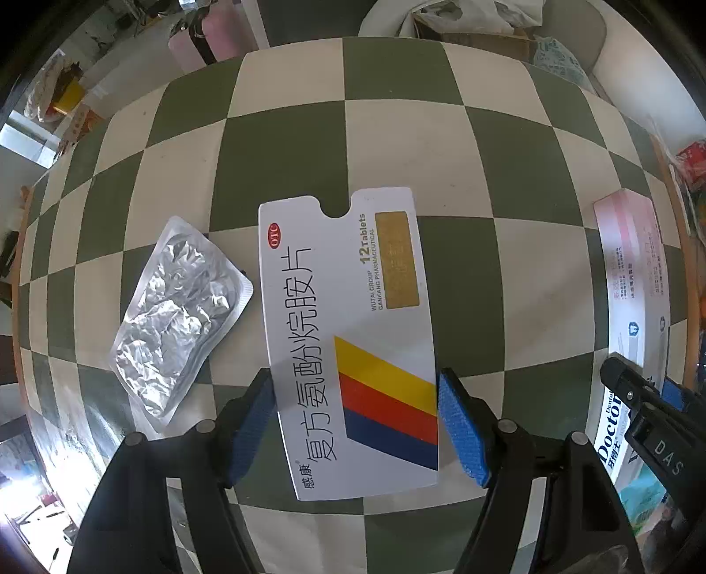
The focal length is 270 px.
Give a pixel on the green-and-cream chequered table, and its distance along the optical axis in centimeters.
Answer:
(291,146), 13.2 centimeters

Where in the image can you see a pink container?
(207, 31)

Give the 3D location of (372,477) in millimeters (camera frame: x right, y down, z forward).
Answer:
(8, 91, 121)

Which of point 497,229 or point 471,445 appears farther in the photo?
point 497,229

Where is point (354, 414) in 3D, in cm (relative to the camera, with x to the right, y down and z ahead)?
(-0.1, 5.3, 12.3)

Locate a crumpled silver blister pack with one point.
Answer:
[181,318]

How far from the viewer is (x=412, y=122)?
0.133 m

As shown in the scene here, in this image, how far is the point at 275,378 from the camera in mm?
123

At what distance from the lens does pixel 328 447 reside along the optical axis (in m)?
0.122

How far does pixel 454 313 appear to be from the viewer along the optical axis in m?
0.129

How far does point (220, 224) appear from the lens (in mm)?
131

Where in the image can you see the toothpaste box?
(626,274)

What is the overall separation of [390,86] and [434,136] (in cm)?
5.2

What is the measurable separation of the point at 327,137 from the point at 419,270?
0.092 meters

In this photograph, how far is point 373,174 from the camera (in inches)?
5.12

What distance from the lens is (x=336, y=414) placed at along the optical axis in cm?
12.3

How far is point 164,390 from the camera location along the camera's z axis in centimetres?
12.4

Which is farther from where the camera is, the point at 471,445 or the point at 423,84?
the point at 423,84

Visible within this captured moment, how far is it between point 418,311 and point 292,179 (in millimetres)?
96

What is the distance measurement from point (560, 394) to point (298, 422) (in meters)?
0.156

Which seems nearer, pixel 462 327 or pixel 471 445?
pixel 471 445

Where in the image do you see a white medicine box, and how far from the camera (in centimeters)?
(344, 318), 12.7 centimeters
